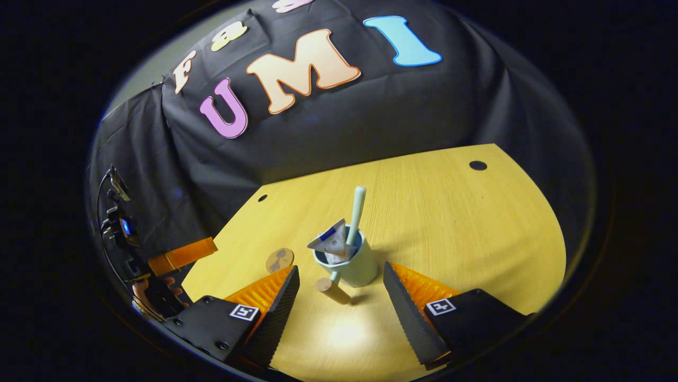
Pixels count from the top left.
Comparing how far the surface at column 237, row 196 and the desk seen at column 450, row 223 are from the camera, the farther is the surface at column 237, row 196.
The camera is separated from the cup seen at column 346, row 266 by 201 mm.
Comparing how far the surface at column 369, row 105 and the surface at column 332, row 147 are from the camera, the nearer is the surface at column 369, row 105.
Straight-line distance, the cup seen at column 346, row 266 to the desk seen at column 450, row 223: 209 mm.
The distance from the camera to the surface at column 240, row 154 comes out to 706 mm.
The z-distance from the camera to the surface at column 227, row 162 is 740 mm.
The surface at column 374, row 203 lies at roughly 400 mm from the camera.
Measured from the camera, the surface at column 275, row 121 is 573 mm away.
